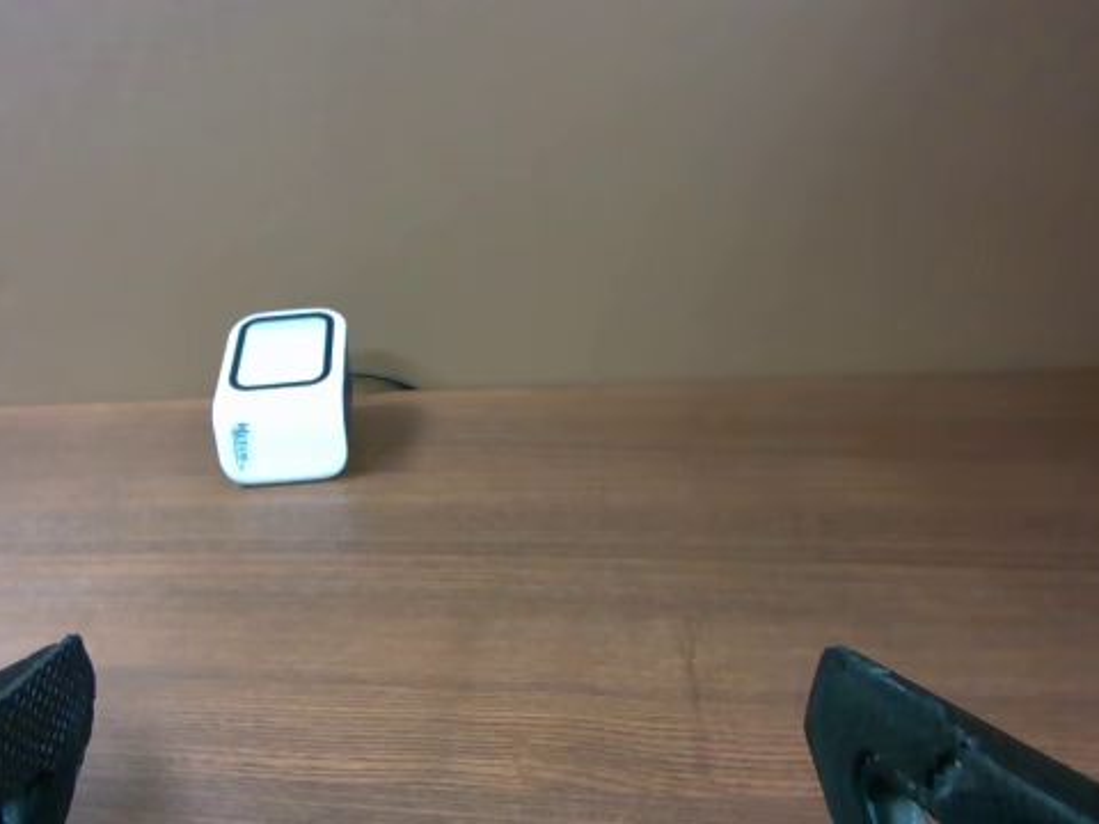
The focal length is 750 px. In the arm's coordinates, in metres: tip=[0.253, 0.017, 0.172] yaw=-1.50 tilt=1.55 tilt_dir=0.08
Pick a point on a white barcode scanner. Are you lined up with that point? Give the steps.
White barcode scanner: at (287, 397)
Where the gripper would land if it went straight down: below the picture
Error right in the picture ≈ -0.124 m
Error up in the picture ≈ 0.387 m
Picture right, in the arm's axes = (cos(yaw), sin(yaw)) = (cos(-1.50), sin(-1.50)) = (0.071, -0.997)
Picture up, in the arm's axes = (-sin(yaw), cos(yaw)) = (0.997, 0.071)
Move = error right × picture right + error up × picture up = -0.124 × (0.071, -0.997) + 0.387 × (0.997, 0.071) = (0.377, 0.151) m
New position = tip + move = (0.253, 0.017) + (0.377, 0.151) = (0.630, 0.168) m
Length of the move = √(0.377² + 0.151²) = 0.406 m
Lined up (within 0.02 m)? 0.406 ≥ 0.02, so no
